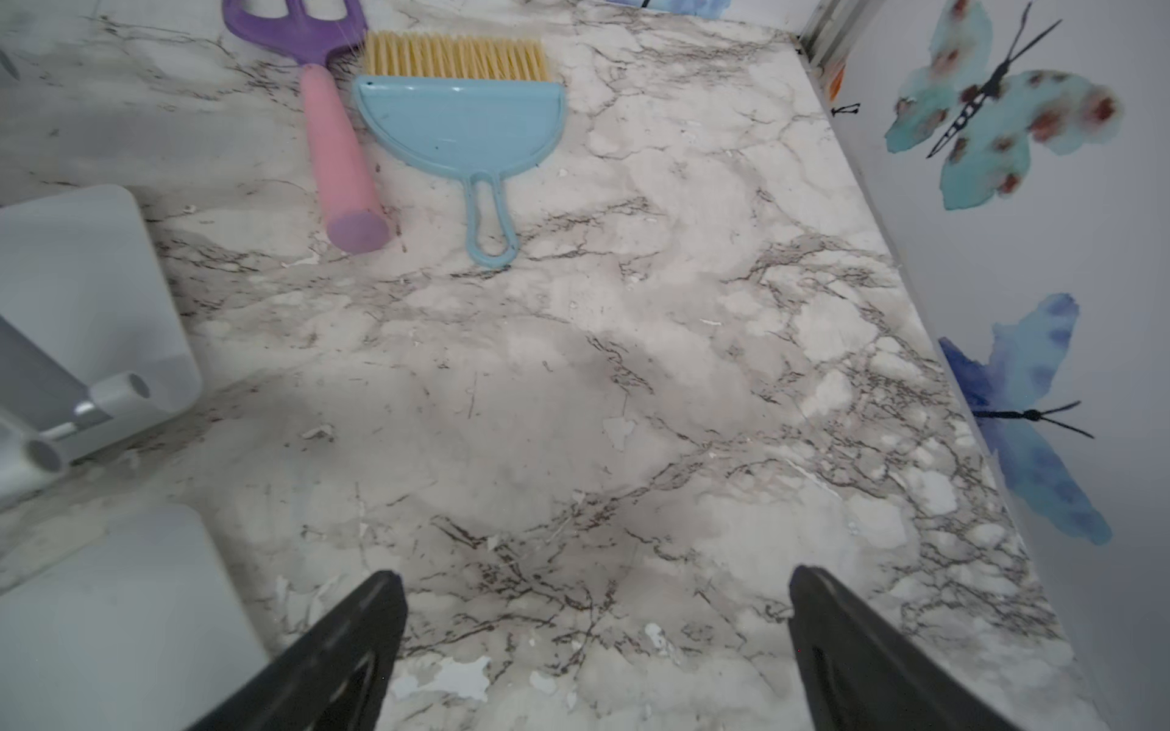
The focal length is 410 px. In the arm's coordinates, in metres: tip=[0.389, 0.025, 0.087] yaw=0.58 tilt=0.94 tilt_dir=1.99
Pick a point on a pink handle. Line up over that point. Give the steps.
Pink handle: at (355, 222)
Going straight down, the gripper lands at: (547, 589)
Offset right in the picture ≈ -0.099 m
Offset up in the picture ≈ 0.138 m
Picture right, in the arm's axes = (cos(yaw), sin(yaw)) = (cos(0.58), sin(0.58)) = (0.836, 0.548)
Picture up, in the arm's axes = (-sin(yaw), cos(yaw)) = (-0.548, 0.836)
Move = offset right · picture right + offset up · picture up = -0.099 · (0.836, 0.548) + 0.138 · (-0.548, 0.836) = (-0.158, 0.061) m
New position = tip + move = (0.389, 0.025) + (-0.158, 0.061) = (0.231, 0.086) m
Distance to move = √((-0.158)² + 0.061²) = 0.169 m
Already lined up (within 0.02 m)? 0.169 ≥ 0.02, so no
